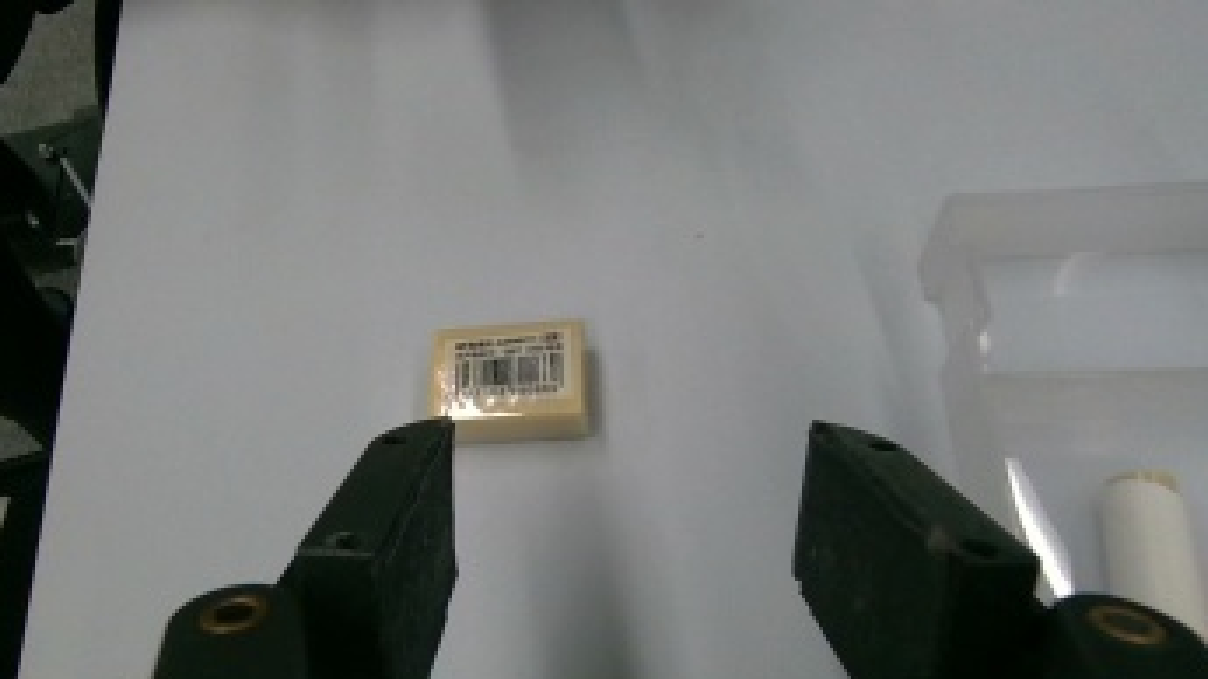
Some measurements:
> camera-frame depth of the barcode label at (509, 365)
15.9 centimetres
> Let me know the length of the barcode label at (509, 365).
2.4 centimetres
